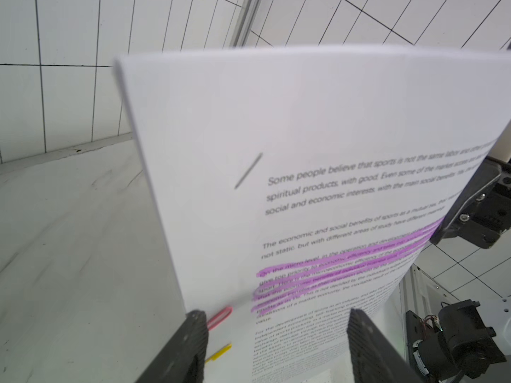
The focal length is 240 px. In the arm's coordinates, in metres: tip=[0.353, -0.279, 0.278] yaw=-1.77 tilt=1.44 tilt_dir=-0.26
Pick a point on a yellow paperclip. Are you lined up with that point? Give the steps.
Yellow paperclip: at (220, 352)
Spot straight below the gripper: below the picture
Error right in the picture ~ -0.006 m
Error up in the picture ~ 0.007 m
Picture right, in the arm's axes = (cos(yaw), sin(yaw)) = (cos(-1.77), sin(-1.77)) = (-0.198, -0.980)
Picture up, in the arm's axes = (-sin(yaw), cos(yaw)) = (0.980, -0.198)
Move = error right * picture right + error up * picture up = -0.006 * (-0.198, -0.980) + 0.007 * (0.980, -0.198) = (0.008, 0.004) m
Goal = tip + move = (0.353, -0.279) + (0.008, 0.004) = (0.361, -0.275) m
Distance to move = sqrt(0.008**2 + 0.004**2) = 0.009 m
Lined up (within 0.02 m)? 0.009 < 0.02, so yes
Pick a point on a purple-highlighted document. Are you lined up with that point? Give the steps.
Purple-highlighted document: at (325, 137)
Spot straight below the gripper: below the picture
Error right in the picture ~ -0.014 m
Error up in the picture ~ 0.021 m
Picture right, in the arm's axes = (cos(yaw), sin(yaw)) = (cos(-1.77), sin(-1.77)) = (-0.198, -0.980)
Picture up, in the arm's axes = (-sin(yaw), cos(yaw)) = (0.980, -0.198)
Move = error right * picture right + error up * picture up = -0.014 * (-0.198, -0.980) + 0.021 * (0.980, -0.198) = (0.023, 0.010) m
Goal = tip + move = (0.353, -0.279) + (0.023, 0.010) = (0.376, -0.269) m
Distance to move = sqrt(0.023**2 + 0.010**2) = 0.025 m
Lined up (within 0.02 m)? 0.025 >= 0.02, so no
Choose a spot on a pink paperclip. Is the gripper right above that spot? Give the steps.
Pink paperclip: at (220, 317)
Spot straight below the gripper: below the picture
Error right in the picture ~ -0.016 m
Error up in the picture ~ 0.008 m
Picture right, in the arm's axes = (cos(yaw), sin(yaw)) = (cos(-1.77), sin(-1.77)) = (-0.198, -0.980)
Picture up, in the arm's axes = (-sin(yaw), cos(yaw)) = (0.980, -0.198)
Move = error right * picture right + error up * picture up = -0.016 * (-0.198, -0.980) + 0.008 * (0.980, -0.198) = (0.011, 0.014) m
Goal = tip + move = (0.353, -0.279) + (0.011, 0.014) = (0.364, -0.265) m
Distance to move = sqrt(0.011**2 + 0.014**2) = 0.018 m
Lined up (within 0.02 m)? 0.018 < 0.02, so yes
